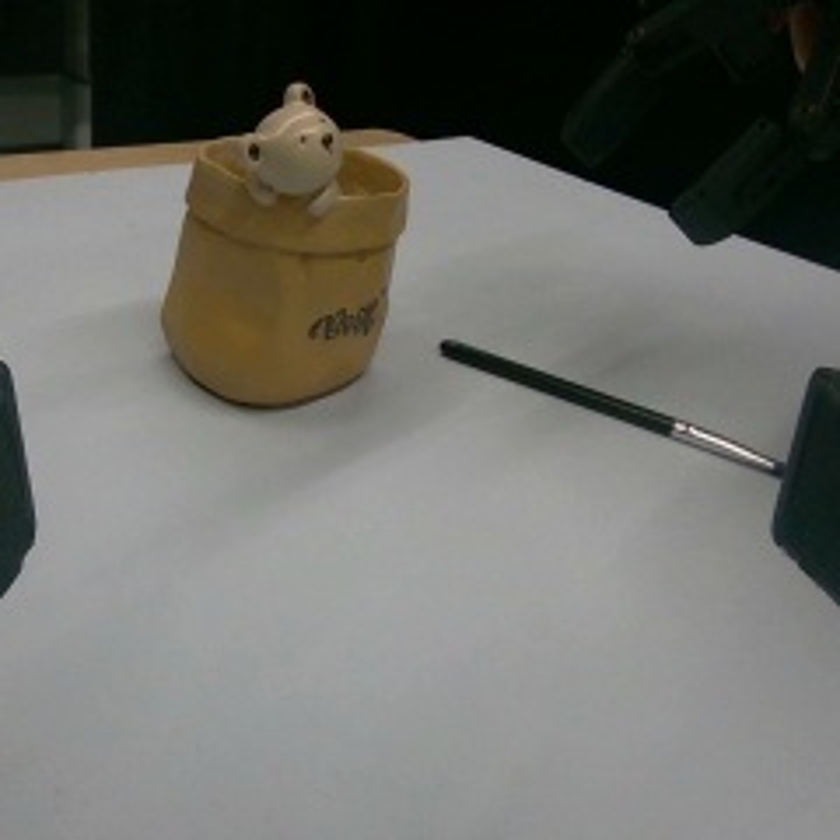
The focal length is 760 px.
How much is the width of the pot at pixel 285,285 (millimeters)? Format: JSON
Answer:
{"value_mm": 73}
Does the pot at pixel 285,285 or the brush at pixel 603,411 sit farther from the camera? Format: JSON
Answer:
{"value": "brush"}
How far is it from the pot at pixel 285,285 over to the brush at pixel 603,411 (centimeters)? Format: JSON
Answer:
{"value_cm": 15.2}
